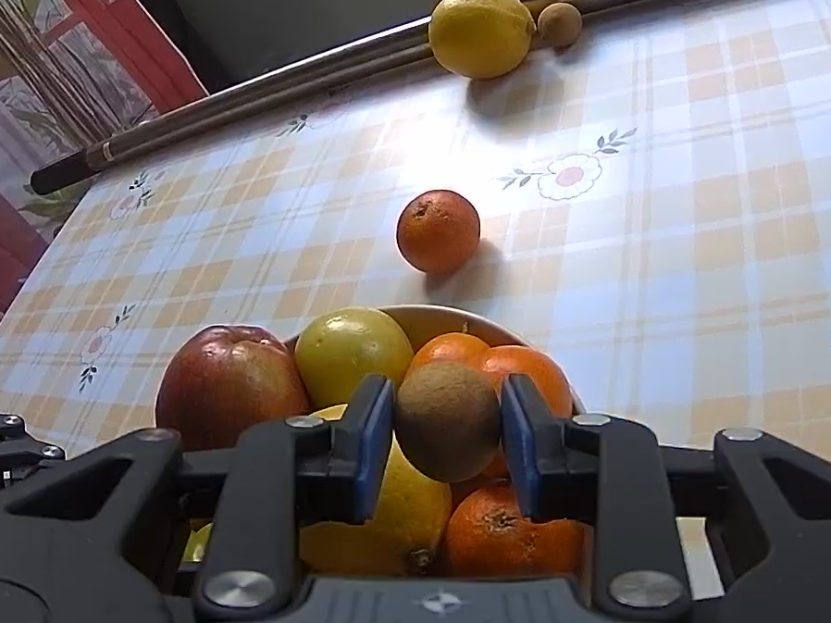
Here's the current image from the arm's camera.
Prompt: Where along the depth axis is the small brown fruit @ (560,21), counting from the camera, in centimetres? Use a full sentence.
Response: The distance from the camera to the small brown fruit @ (560,21) is 39 centimetres.

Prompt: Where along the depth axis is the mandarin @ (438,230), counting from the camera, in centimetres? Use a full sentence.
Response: The distance from the camera to the mandarin @ (438,230) is 30 centimetres.

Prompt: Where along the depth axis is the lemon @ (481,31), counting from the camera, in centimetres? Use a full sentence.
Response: The distance from the camera to the lemon @ (481,31) is 39 centimetres.

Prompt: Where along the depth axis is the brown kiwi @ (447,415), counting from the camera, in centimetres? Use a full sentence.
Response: The distance from the camera to the brown kiwi @ (447,415) is 12 centimetres.

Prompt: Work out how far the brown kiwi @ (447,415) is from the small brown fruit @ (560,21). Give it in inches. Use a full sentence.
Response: Measured in 3D, the distance from the brown kiwi @ (447,415) to the small brown fruit @ (560,21) is 13 inches.

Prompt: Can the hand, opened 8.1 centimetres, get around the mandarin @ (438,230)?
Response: Yes.

